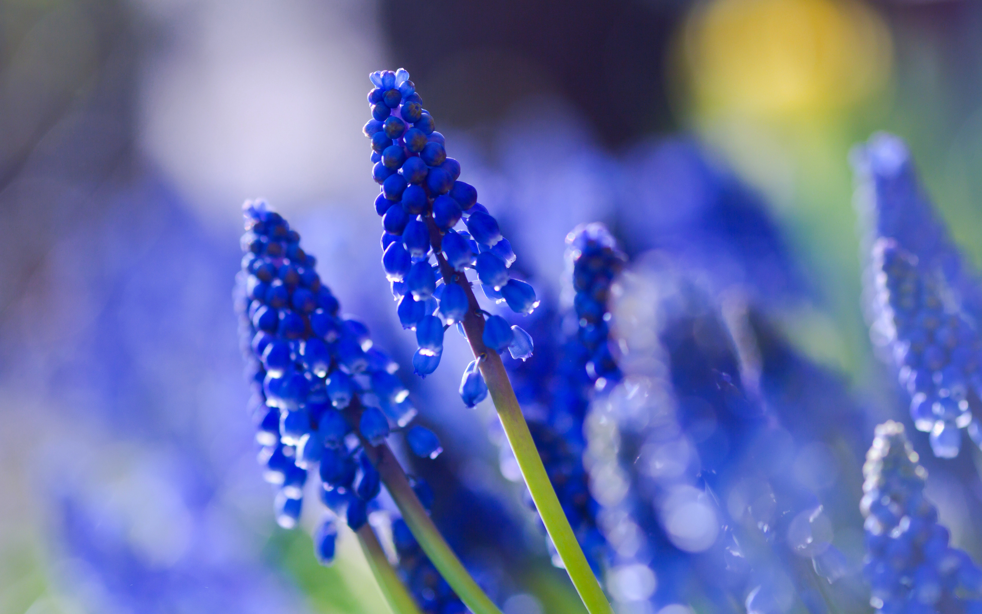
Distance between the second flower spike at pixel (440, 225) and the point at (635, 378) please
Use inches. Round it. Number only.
2
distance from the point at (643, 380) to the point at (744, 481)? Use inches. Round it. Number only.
1
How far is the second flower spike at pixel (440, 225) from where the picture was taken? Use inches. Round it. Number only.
6
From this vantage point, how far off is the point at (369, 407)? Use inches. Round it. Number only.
6
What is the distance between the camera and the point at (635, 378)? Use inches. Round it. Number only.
7
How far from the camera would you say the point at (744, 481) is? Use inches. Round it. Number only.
7
